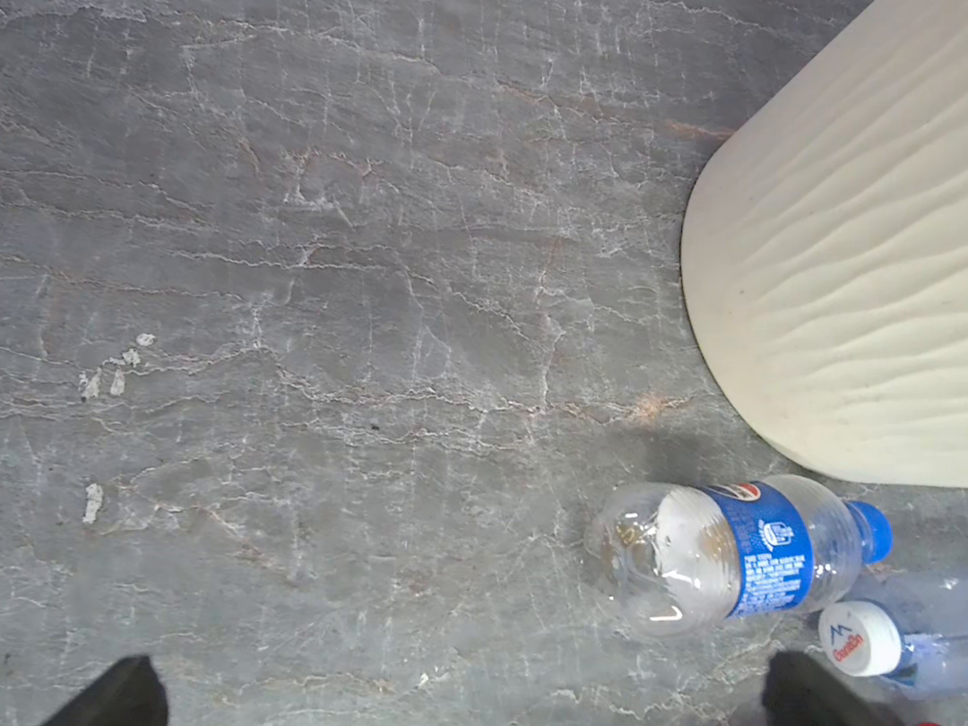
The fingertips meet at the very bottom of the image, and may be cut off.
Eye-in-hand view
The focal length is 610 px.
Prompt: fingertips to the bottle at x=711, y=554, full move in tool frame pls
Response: 113 millimeters to the right, 99 millimeters down, 130 millimeters forward

